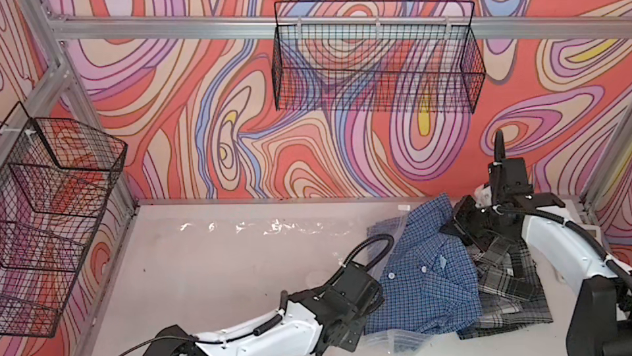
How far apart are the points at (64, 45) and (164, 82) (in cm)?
18.6
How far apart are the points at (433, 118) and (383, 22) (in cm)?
27.1
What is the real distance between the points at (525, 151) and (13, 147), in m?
1.05
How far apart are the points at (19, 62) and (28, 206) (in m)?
0.26
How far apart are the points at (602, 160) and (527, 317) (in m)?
0.48
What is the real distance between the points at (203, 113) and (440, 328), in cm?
68.9
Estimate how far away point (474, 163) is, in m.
1.18
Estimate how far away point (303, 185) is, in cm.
123.4
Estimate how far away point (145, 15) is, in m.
0.91
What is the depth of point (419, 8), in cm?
91.1
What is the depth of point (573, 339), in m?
0.61
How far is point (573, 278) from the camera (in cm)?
63.6
